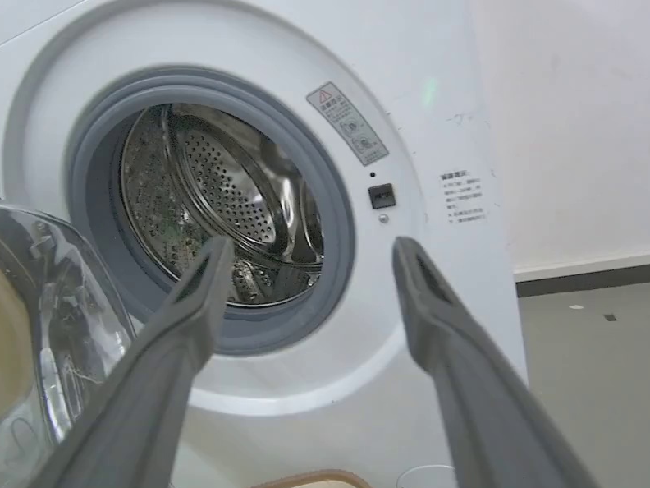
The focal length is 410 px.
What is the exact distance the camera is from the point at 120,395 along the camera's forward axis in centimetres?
6.6

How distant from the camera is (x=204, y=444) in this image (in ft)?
1.860

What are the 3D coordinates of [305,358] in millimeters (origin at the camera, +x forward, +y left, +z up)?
(475, 23, -134)

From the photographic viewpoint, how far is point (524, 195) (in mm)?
811

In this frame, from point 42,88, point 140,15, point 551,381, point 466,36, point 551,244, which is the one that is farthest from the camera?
point 551,244

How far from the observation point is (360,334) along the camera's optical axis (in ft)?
1.454

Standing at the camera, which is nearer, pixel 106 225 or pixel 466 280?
pixel 466 280

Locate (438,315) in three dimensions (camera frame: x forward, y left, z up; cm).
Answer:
(8.5, -2.3, -1.5)

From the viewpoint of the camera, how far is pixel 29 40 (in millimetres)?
353

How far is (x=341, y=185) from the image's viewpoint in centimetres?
37.6

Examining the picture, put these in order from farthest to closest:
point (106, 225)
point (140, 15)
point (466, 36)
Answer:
point (106, 225) > point (140, 15) > point (466, 36)

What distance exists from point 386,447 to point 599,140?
0.656m

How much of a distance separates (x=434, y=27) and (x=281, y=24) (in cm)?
11.7

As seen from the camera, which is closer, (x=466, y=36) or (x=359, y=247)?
(x=466, y=36)

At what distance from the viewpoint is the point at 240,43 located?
331 millimetres

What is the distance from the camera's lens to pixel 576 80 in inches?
27.67

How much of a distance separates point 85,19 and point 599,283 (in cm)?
98.4

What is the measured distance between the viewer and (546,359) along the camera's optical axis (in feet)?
2.476

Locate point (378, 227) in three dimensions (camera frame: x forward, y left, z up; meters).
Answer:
(0.384, -0.050, 0.016)

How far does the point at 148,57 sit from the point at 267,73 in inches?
4.57

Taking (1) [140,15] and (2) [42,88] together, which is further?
(2) [42,88]

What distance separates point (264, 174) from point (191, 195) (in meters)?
0.173

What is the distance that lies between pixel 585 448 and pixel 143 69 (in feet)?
2.442
